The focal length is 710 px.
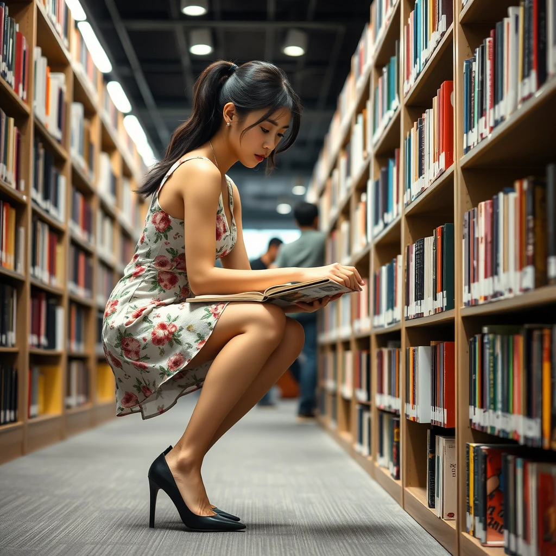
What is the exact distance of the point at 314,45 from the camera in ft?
20.0

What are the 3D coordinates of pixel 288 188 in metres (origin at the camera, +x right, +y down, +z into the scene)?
(0.18, -1.50, 11.85)

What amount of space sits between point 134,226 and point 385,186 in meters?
4.22

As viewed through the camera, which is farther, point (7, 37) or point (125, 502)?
point (7, 37)

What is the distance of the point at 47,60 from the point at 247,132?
2.30m

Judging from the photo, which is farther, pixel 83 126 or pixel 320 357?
pixel 320 357

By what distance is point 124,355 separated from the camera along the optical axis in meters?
1.71

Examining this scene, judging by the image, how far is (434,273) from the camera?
1.87m

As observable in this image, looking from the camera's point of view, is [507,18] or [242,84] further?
[242,84]

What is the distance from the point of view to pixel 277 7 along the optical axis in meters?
5.37

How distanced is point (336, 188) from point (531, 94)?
3.36m

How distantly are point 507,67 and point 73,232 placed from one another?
3087 mm

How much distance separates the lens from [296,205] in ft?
15.8

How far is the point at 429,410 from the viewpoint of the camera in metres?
1.90

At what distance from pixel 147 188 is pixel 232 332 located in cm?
45

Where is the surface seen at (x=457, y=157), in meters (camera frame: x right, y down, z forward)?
(0.41, -0.27, 1.61)

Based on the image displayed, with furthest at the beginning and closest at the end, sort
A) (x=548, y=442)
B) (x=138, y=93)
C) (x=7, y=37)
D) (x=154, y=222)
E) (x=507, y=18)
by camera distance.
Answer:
(x=138, y=93) > (x=7, y=37) > (x=154, y=222) > (x=507, y=18) > (x=548, y=442)

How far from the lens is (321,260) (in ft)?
15.6

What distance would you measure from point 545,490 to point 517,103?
2.20 ft

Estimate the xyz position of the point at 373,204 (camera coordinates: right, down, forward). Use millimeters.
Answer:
(393, -304, 2918)

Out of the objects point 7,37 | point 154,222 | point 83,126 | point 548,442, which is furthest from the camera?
point 83,126

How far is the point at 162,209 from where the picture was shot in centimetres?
178

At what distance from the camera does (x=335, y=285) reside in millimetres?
1598
